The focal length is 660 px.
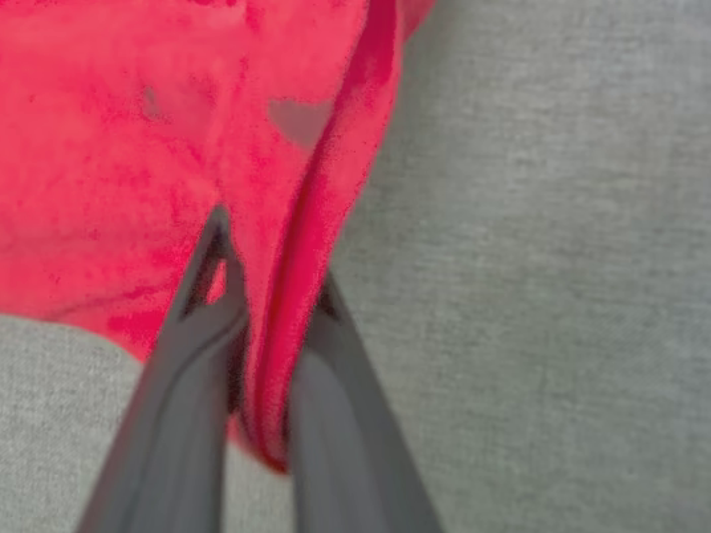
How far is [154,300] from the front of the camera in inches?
6.31

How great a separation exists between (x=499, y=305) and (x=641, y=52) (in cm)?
6.6

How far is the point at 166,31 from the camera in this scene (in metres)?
0.154

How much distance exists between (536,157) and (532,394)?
0.054 m

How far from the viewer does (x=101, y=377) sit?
16.8 cm

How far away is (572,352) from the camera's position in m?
0.158

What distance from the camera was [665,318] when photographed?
15.6 centimetres

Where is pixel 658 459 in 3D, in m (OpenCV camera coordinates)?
(0.065, 0.041, 0.158)

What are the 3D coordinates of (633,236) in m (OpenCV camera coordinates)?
(0.061, -0.007, 0.155)

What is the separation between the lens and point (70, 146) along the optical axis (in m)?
0.159

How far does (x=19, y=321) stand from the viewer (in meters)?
0.169

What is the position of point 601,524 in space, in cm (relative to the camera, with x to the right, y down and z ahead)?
(5.3, 5.6, 16.0)

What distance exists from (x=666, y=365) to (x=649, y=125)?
0.053 m

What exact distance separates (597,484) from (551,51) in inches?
3.88

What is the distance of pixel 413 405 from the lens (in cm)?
16.1

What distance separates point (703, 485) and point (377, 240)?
0.285 feet

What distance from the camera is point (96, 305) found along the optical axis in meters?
0.166

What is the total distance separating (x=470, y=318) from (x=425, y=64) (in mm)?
61
